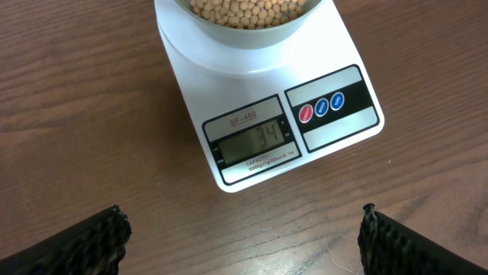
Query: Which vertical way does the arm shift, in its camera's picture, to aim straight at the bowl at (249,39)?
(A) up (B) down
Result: A
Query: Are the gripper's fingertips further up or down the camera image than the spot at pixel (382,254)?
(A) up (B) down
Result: A
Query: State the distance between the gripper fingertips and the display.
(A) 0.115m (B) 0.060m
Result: A
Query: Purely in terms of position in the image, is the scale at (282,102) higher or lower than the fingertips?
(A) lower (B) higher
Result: B
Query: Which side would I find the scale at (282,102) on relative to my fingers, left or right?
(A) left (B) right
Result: B
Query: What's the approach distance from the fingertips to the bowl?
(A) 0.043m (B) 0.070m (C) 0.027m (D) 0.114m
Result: D
